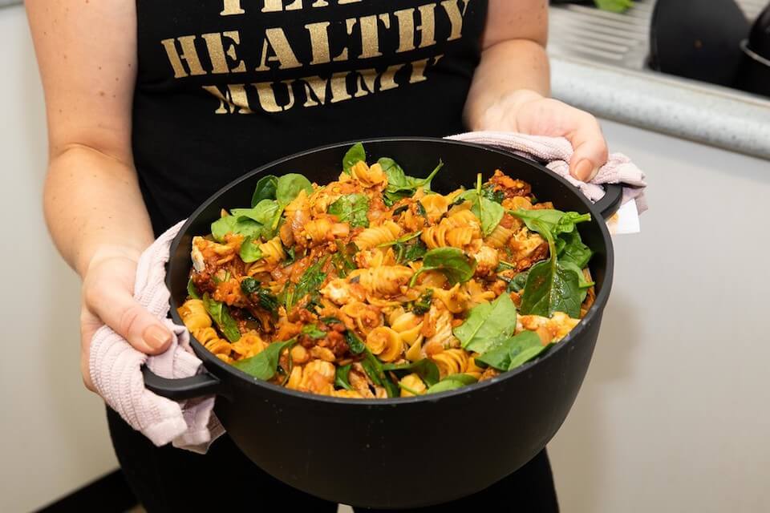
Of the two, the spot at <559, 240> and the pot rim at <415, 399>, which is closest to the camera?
the pot rim at <415, 399>
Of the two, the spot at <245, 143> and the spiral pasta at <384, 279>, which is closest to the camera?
the spiral pasta at <384, 279>
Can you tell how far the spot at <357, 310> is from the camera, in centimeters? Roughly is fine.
The depth is 72 centimeters.
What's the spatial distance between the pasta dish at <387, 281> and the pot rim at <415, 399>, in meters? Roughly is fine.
About 0.11 meters, straight-line.
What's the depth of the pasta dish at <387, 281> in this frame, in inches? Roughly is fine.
It's 29 inches away.
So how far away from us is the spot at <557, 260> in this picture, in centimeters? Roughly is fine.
Close to 77 centimeters.
